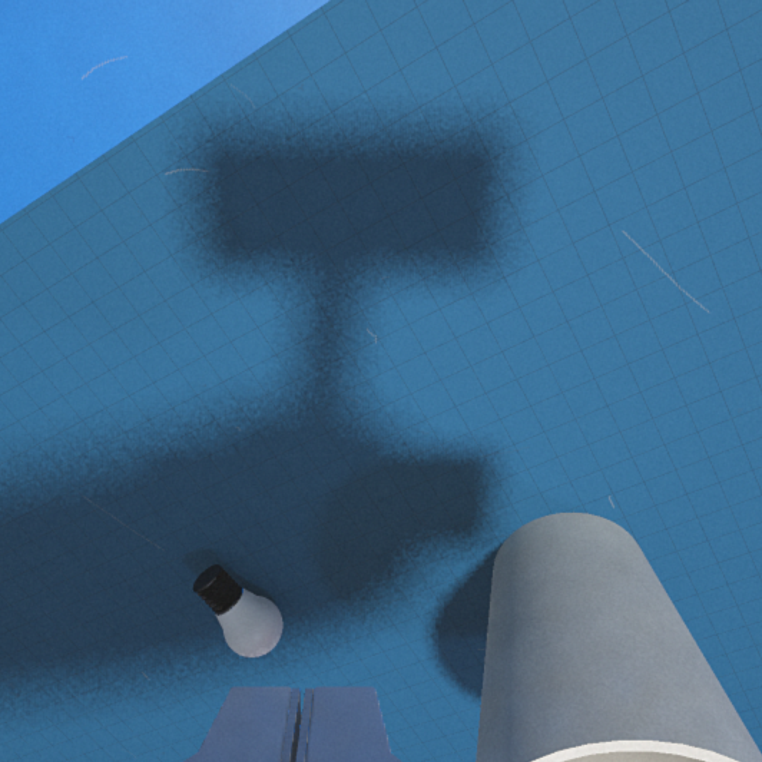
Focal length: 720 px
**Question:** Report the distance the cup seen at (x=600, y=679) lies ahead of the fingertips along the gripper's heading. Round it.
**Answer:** Around 0.04 meters

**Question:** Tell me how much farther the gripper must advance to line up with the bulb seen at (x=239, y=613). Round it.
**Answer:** Around 0.12 meters

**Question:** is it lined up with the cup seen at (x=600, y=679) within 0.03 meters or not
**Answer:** No

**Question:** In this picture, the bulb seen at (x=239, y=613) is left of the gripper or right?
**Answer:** Left

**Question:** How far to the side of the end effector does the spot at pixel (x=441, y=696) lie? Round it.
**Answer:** Right: 0.04 meters

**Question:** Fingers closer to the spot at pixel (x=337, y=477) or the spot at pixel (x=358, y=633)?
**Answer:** The spot at pixel (x=337, y=477)

